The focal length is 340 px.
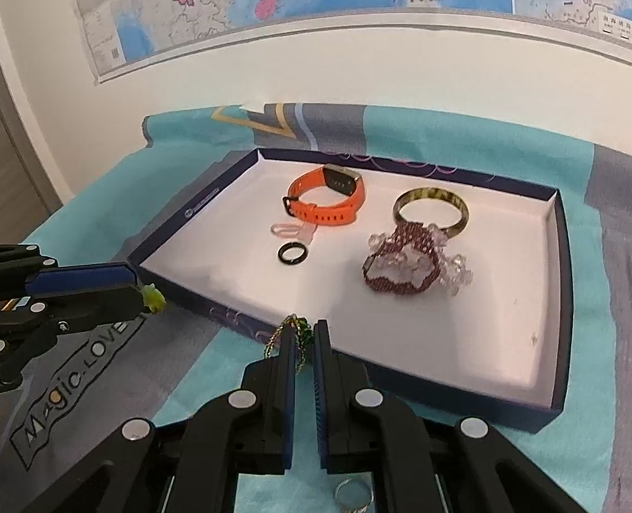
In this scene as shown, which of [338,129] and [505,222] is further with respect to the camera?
[338,129]

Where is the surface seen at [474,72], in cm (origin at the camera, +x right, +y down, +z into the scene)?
(15.9, -18.1, 27.4)

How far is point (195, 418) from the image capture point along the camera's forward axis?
0.070m

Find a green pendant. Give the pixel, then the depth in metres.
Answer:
(153,298), 0.147 metres

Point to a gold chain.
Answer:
(293, 321)

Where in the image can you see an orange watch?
[326,198]

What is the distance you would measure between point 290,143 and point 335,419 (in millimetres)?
398

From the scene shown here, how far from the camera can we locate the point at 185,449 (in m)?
0.060

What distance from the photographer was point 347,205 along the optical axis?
0.870 ft

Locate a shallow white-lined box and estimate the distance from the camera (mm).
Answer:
(492,364), 164 mm

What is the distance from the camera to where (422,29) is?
270 mm

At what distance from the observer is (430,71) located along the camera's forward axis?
297mm

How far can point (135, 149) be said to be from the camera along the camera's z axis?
2.200 ft

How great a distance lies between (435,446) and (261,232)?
0.770ft

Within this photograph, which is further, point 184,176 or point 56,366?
point 184,176

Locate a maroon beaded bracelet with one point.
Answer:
[405, 265]

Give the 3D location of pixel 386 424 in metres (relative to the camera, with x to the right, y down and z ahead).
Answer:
(0.016, 0.038, 0.069)

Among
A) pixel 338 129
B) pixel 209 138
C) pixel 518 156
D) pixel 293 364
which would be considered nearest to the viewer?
pixel 293 364

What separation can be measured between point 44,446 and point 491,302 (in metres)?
0.318

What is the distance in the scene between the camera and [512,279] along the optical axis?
0.203 meters

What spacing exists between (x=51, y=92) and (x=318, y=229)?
1060 mm

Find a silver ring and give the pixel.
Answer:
(354,498)

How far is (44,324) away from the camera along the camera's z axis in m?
0.101
